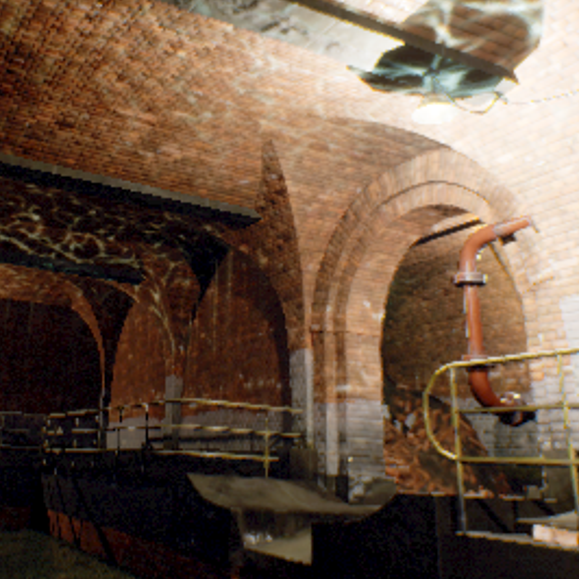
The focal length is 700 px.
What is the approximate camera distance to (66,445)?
18.6 meters

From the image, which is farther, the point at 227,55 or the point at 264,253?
the point at 264,253

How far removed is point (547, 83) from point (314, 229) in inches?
185

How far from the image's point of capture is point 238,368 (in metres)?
13.8

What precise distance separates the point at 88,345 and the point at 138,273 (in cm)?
503

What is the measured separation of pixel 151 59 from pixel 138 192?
3095mm

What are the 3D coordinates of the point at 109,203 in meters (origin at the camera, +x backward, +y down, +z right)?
(-11.97, -1.55, -3.24)

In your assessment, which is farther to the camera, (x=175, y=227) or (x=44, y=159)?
(x=175, y=227)

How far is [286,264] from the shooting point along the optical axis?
11871 millimetres

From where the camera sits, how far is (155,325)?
57.3 feet

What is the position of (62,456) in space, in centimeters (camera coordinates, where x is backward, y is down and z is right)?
(-1831, 439, -615)

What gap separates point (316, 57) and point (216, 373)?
8457mm

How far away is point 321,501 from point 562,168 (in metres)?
5.51

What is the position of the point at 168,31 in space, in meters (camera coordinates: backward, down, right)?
(-6.90, -2.69, -1.27)

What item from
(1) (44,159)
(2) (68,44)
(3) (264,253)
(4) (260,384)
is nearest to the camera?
(2) (68,44)

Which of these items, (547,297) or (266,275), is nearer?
(547,297)

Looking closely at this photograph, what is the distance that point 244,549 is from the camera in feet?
28.8

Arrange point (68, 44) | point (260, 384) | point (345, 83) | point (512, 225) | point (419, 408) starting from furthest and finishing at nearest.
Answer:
1. point (419, 408)
2. point (260, 384)
3. point (512, 225)
4. point (345, 83)
5. point (68, 44)

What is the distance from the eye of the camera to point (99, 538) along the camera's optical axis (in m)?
12.5

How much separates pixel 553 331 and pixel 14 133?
7.03m

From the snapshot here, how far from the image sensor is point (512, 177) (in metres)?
8.29

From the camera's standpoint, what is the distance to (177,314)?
15.7 meters

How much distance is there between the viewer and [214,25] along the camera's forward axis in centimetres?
667
